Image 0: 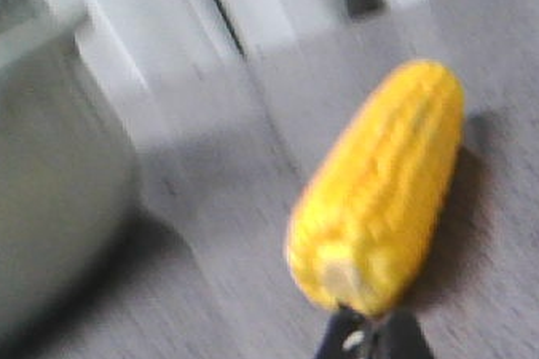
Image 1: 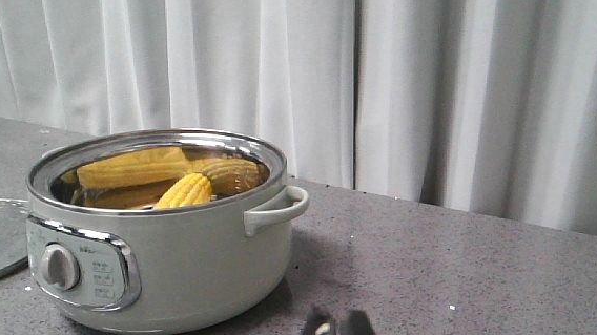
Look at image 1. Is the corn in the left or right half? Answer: left
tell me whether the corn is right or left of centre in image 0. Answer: right
